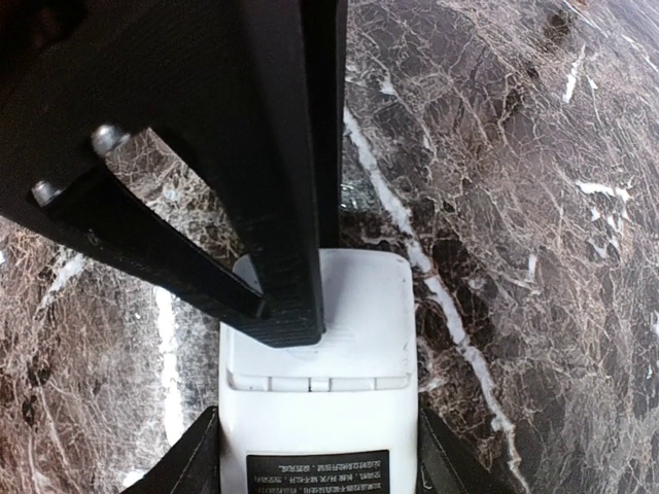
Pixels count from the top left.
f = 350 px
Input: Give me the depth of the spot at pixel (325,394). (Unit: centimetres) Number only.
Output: 8.4
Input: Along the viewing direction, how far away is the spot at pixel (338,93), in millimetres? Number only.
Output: 75
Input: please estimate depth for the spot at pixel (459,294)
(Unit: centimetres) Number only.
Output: 11.2
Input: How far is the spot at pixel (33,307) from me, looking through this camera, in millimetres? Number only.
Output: 107
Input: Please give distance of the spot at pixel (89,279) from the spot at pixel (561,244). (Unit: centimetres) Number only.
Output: 18.3
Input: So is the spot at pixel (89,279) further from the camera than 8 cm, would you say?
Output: yep
